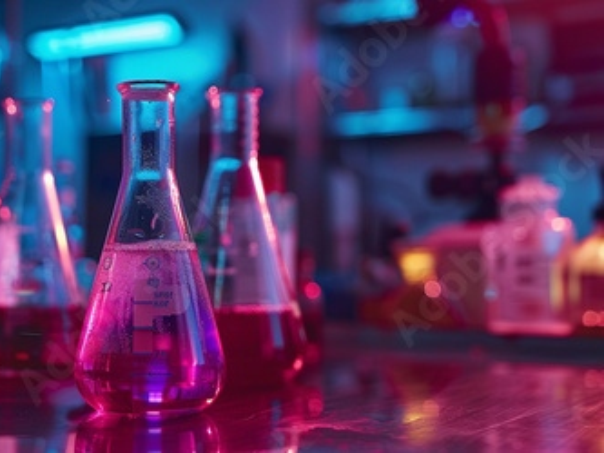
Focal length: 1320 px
Q: Please tell me the depth of the glass beaker at (147, 281) as seen from the camera. Measure in cm. No need to be exact. Return JSON.
A: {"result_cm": 62}
Q: From this vantage point, how far off is the spot at pixel (519, 258)? Measure in cm. No need to be exact. Return JSON.
A: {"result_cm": 98}
Q: I'm trying to figure out if the spot at pixel (517, 285) or the spot at pixel (44, 341) is closer to the camera. Which? Return JSON.
A: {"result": "spot at pixel (44, 341)"}
Q: Please tell me the depth of the spot at pixel (42, 332) as seen from the camera. Measure in cm. No need to be exact. Return JSON.
A: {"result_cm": 75}
